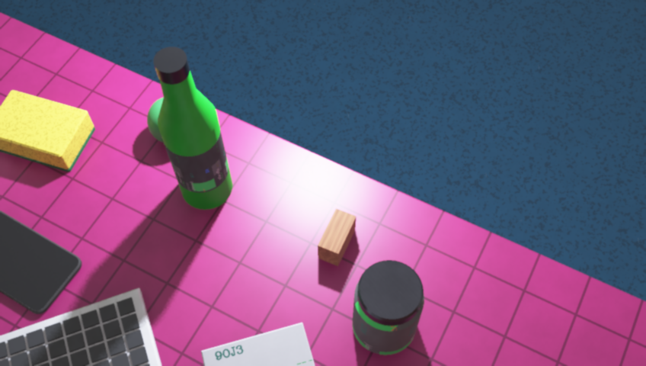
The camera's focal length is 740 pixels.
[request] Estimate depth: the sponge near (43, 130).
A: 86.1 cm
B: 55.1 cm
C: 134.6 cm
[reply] A
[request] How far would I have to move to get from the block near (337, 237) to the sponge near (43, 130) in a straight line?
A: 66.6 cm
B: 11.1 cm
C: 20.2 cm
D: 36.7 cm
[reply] D
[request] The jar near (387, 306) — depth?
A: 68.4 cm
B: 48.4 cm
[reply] A
